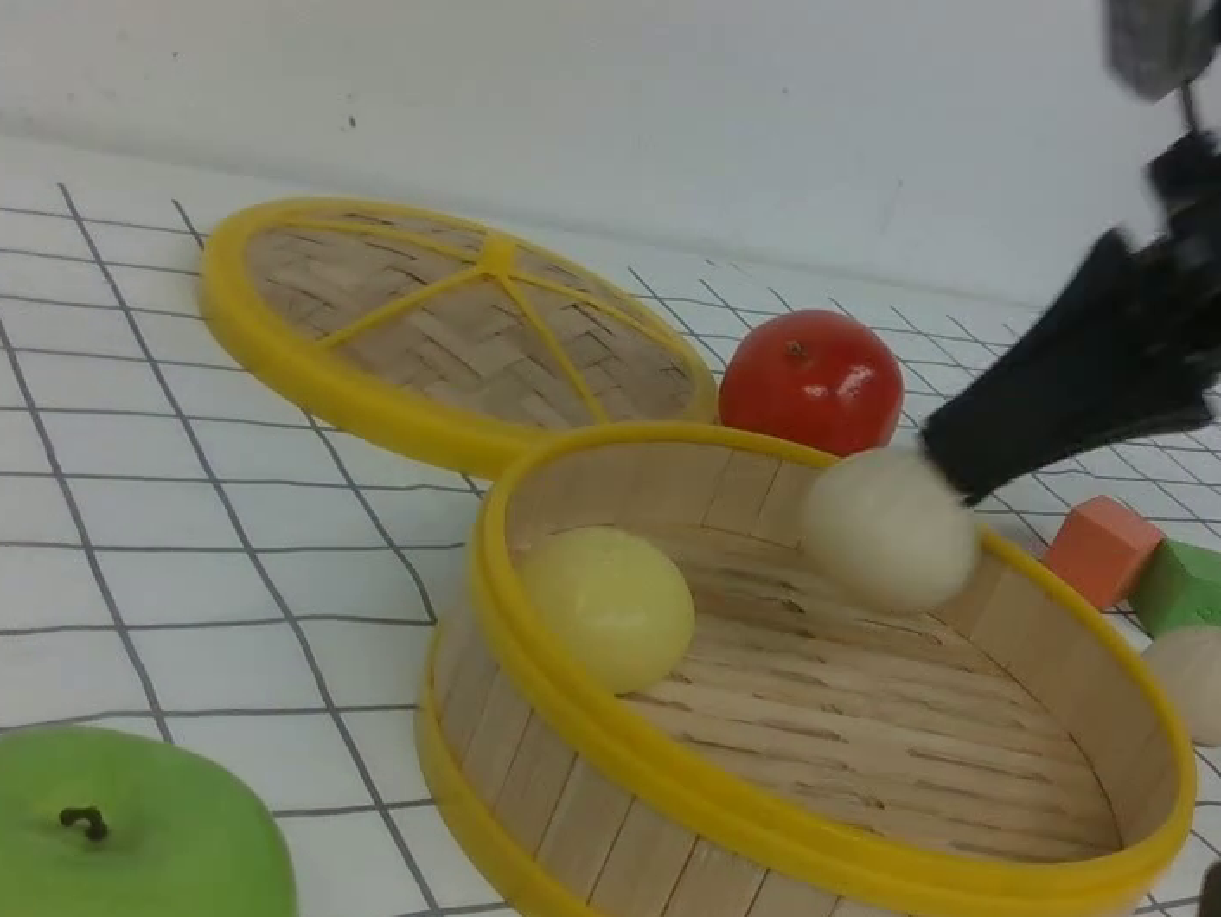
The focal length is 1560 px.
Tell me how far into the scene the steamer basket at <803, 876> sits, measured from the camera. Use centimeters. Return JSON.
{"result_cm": 35.9}
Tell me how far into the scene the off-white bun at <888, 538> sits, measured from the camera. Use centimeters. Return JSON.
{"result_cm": 48.1}
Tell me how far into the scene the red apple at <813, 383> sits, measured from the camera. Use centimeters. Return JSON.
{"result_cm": 63.1}
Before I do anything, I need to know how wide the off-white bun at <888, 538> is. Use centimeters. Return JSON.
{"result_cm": 5.7}
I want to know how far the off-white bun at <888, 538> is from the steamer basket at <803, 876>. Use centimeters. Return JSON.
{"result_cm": 15.1}
